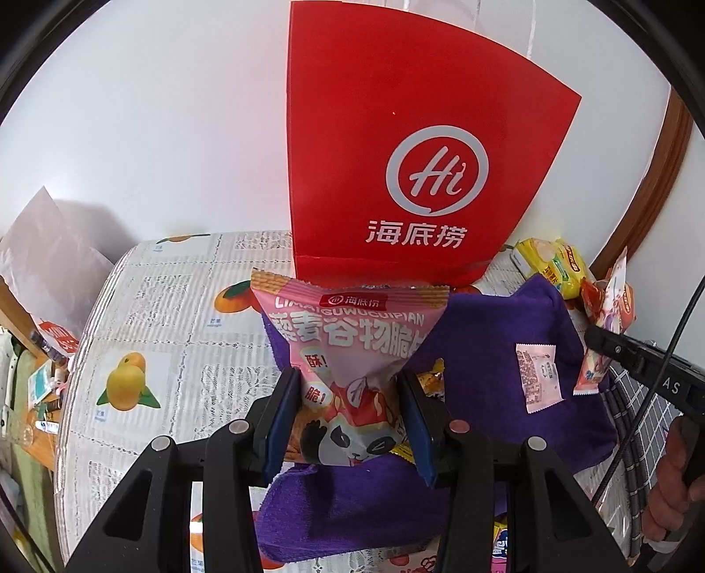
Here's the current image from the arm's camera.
### How far is pixel (459, 218) beyond pixel (391, 385) as seen from the camera? A rough figure will do.
12 cm

### Does pixel (415, 423) sit beyond the 10 cm mark from the camera? True or false?
False

### Work out how far pixel (205, 500) is from the camera's viewpoint. A rough figure will do.
4 cm

### How far does pixel (319, 78) lie from the point of view of this shot? A rough figure will do.
12 cm

### At what distance from the camera does pixel (295, 264) appear? A rough figure will do.
27 cm

### So is pixel (406, 459) further from the camera than 30 cm, would you say? True or false?
False

### what's the real distance pixel (295, 264) to pixel (391, 385)
A rough figure will do.
20 cm

